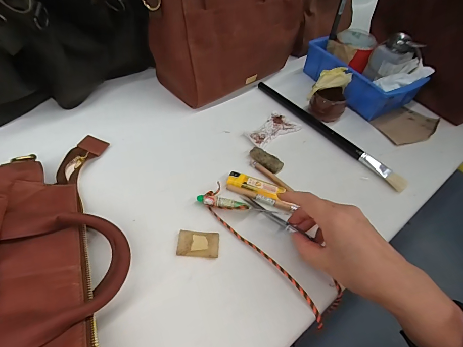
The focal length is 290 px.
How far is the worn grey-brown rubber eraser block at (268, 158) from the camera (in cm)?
43.1
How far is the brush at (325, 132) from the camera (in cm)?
49.0
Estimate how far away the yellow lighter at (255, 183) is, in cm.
39.5
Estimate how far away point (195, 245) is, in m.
0.34
